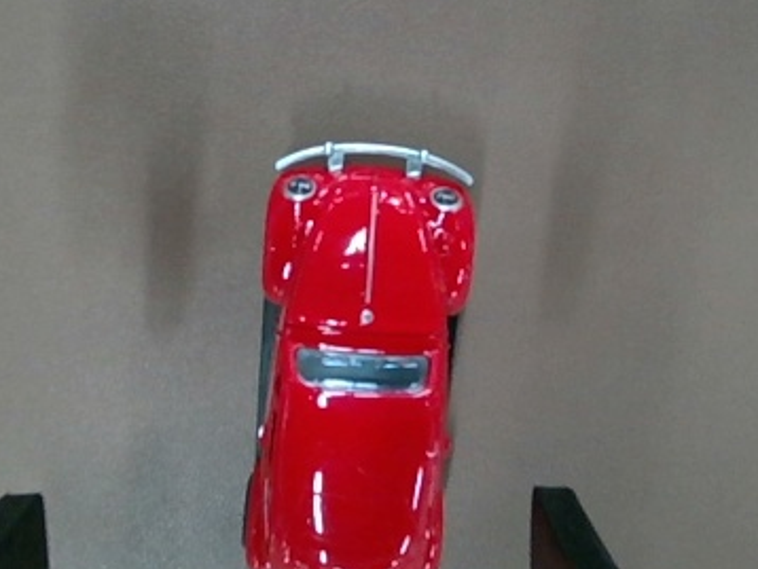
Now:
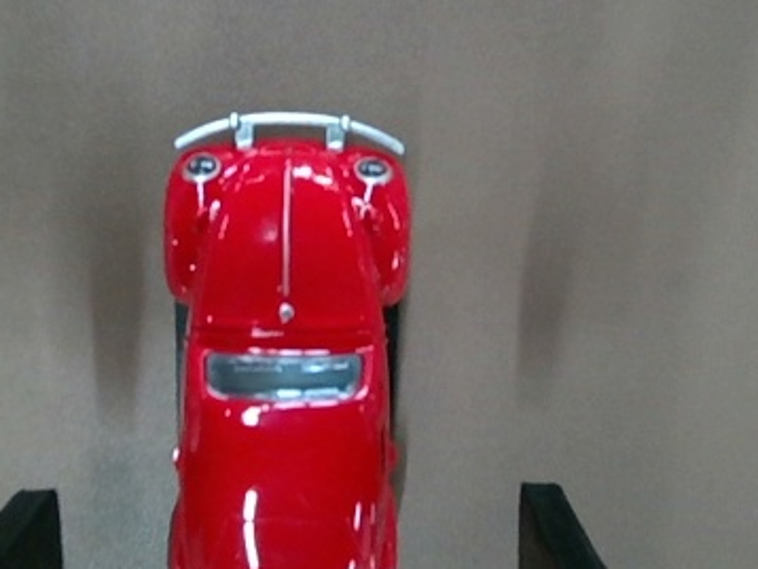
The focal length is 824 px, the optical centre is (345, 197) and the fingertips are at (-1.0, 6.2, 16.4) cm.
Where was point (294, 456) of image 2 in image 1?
[364, 439]
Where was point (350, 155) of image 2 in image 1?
[426, 183]
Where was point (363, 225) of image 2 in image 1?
[435, 244]
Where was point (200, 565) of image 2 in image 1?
[274, 527]
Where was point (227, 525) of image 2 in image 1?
[301, 494]
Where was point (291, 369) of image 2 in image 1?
[368, 365]
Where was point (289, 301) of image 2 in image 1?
[369, 307]
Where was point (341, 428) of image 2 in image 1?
[407, 418]
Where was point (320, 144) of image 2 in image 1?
[401, 172]
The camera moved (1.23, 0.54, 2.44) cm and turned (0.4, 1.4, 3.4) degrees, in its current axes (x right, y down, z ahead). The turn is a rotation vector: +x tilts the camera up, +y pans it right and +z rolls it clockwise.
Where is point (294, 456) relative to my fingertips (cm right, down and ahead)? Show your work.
Same point in image 1: (364, 439)
Lens distortion: small
Corrected for the turn = (364, 439) rotated by (-0.4, -1.4, -3.4) degrees = (358, 444)
Shift in x = 358 - 294 = 64 px
Pixels from centre = 358 - 345 = 13 px
Depth = (focal length * move right - pixels from centre * move ahead) / shift = (824 * 1.23 - 13 * 2.44) / 64 = (1013.52 - 31.72) / 64 = 981.8 / 64 = 15.3 cm
Right of the camera = (x - centre x) * depth / focal length = (294 - 345) * 15.3 / 824 = -0.9 cm
Down from the camera = (y - centre y) * depth / focal length = (456 - 197) * 15.3 / 824 = 4.8 cm
From the fingertips = (right, down, depth) - fingertips = (-0.9, 4.8, 15.3) - (-1.0, 6.2, 16.4) = (0.1, -1.4, -1.1) cm
Would closing now pinch that exact spot? maybe
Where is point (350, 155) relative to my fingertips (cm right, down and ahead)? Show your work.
Same point in image 1: (426, 183)
Lens distortion: small
Corrected for the turn = (426, 183) rotated by (-0.4, -1.4, -3.4) degrees = (405, 185)
Shift in x = 405 - 350 = 55 px
Pixels from centre = 405 - 345 = 60 px
Depth = (focal length * move right - pixels from centre * move ahead) / shift = (824 * 1.23 - 60 * 2.44) / 55 = (1013.52 - 146.4) / 55 = 867.12 / 55 = 15.8 cm
Right of the camera = (x - centre x) * depth / focal length = (350 - 345) * 15.8 / 824 = 0.1 cm
Down from the camera = (y - centre y) * depth / focal length = (155 - 197) * 15.8 / 824 = -0.8 cm
From the fingertips = (right, down, depth) - fingertips = (0.1, -0.8, 15.8) - (-1.0, 6.2, 16.4) = (1.1, -7.0, -0.6) cm
Would closing now pinch that exact spot? no
